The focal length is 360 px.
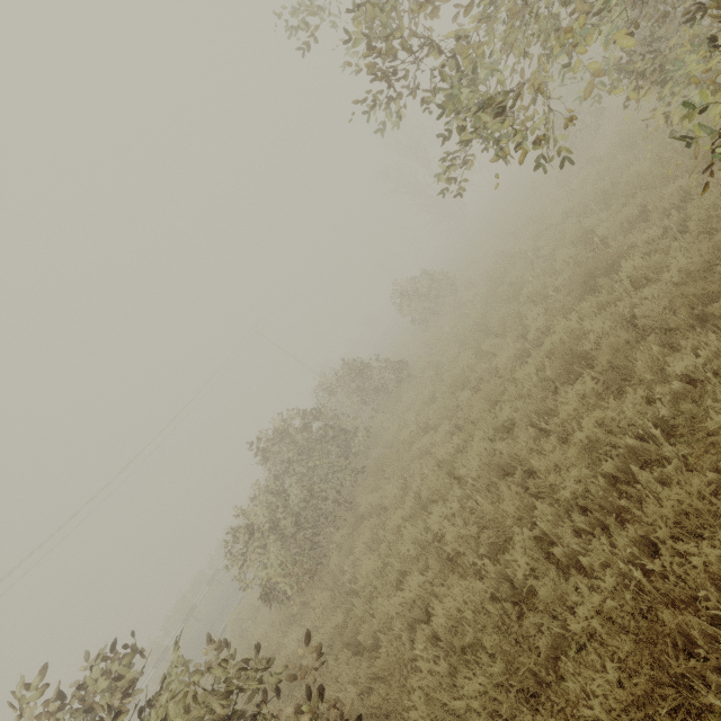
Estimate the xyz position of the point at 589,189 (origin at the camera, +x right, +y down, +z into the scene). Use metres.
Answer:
(6.05, -4.51, 9.52)

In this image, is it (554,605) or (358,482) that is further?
(358,482)

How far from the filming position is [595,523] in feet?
12.6

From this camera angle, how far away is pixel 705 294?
13.3ft

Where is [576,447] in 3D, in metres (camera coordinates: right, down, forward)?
(2.41, 0.97, 4.02)

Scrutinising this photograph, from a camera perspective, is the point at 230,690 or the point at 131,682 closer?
the point at 230,690

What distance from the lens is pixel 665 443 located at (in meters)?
3.67

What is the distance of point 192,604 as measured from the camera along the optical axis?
22031 mm

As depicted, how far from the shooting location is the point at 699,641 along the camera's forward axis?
7.94 ft

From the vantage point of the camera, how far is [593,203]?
8.92m

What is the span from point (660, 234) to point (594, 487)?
5.07m

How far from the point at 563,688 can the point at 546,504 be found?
1.76m

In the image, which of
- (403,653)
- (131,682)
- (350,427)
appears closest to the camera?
(131,682)

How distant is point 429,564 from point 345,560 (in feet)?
10.9

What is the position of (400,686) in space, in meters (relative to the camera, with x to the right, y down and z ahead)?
(0.49, 4.02, 4.45)

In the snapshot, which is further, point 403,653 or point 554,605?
point 403,653

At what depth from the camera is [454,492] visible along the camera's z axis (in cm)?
608

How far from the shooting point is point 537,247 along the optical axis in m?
11.2

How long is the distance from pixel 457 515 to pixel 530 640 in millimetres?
2262

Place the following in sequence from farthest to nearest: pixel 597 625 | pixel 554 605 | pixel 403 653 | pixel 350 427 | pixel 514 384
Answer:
pixel 350 427 > pixel 514 384 > pixel 403 653 > pixel 554 605 > pixel 597 625

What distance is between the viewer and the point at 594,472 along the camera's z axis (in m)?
4.07
